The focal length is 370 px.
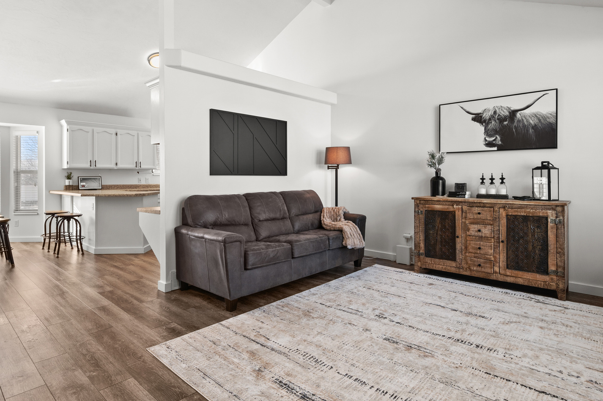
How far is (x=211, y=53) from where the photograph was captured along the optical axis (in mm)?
6325

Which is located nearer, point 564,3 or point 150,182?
point 564,3

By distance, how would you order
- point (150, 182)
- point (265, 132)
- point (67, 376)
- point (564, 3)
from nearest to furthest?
point (67, 376)
point (564, 3)
point (265, 132)
point (150, 182)

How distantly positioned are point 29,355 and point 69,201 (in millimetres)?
4993

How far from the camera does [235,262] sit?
3285mm

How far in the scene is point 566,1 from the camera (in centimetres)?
366

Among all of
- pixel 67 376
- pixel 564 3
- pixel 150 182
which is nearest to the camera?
pixel 67 376

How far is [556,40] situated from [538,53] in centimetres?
19

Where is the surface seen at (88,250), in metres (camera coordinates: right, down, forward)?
(-3.41, 0.77, 5.90)

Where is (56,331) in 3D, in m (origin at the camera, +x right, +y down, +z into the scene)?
(-1.84, 0.97, 2.82)

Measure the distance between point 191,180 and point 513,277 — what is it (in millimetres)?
3497

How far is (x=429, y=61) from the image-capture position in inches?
191

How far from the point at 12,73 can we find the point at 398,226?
20.5 feet

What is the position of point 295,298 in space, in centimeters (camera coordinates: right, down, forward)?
(-7, 93, 364)

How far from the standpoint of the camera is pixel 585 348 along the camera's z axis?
8.65ft

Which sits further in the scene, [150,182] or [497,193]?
[150,182]

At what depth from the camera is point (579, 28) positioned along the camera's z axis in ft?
12.4

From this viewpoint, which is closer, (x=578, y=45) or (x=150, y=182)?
(x=578, y=45)

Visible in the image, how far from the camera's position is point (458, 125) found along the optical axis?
4637mm

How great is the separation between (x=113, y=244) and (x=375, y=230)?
3969 millimetres

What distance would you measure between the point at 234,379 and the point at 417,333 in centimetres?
140

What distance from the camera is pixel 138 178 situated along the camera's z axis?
8.11 m

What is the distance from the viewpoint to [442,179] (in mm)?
4561
